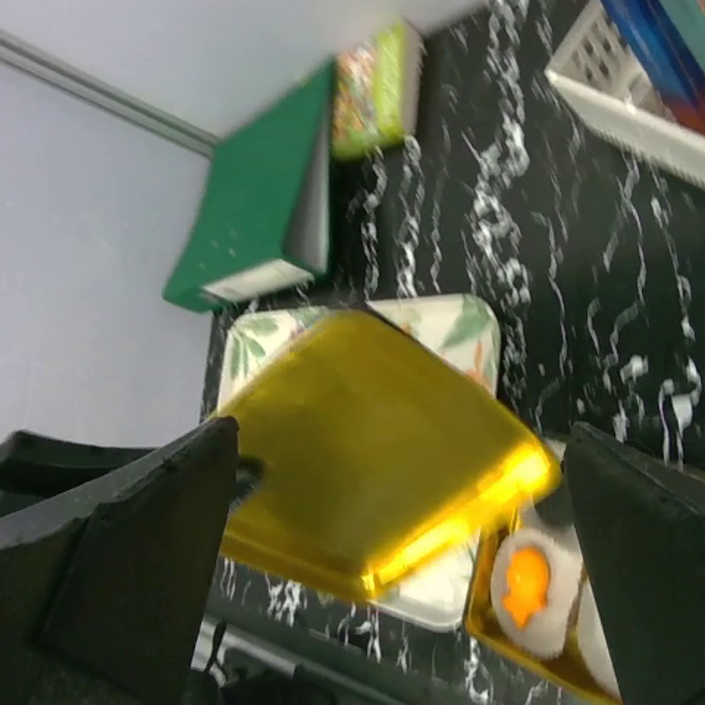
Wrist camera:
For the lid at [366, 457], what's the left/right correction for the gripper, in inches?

0.6 to the left

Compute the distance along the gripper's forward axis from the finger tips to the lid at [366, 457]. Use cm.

7.6

